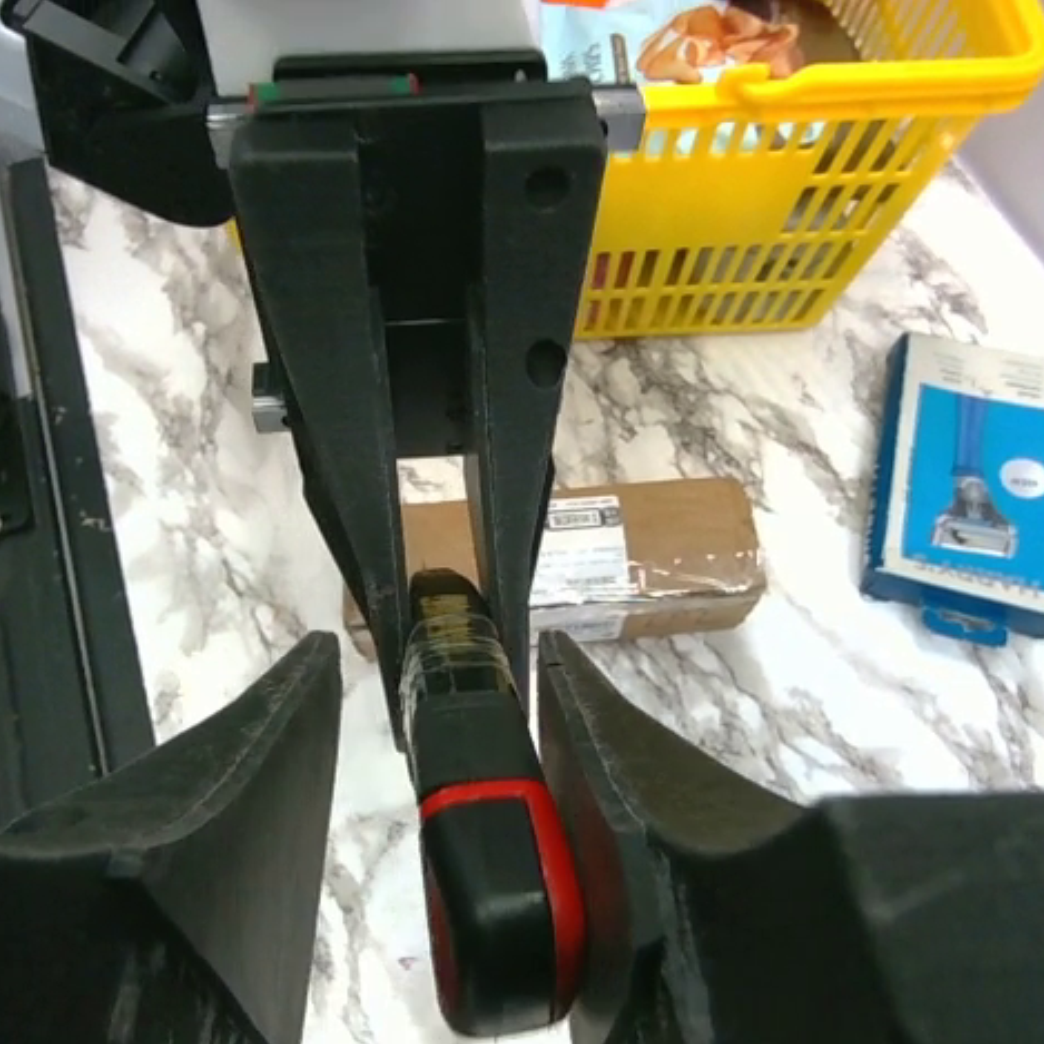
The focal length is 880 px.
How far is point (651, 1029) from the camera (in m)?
0.068
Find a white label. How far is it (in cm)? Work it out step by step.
Pixel: (584, 564)
Opposite edges: (570, 500), (581, 602)
Size in pixels = √((581 - 570)² + (602 - 500)²) = 103 px
True size ≈ 6.1 cm
Distance from the camera = focal length × true size / size in pixels = 880 × 6.1 / 103 = 52.1 cm
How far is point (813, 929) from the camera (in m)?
0.038
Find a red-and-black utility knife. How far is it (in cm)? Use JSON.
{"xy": [499, 867], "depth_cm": 10.1}
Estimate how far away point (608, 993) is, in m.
0.075
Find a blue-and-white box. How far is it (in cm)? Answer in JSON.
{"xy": [973, 488], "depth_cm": 55.5}
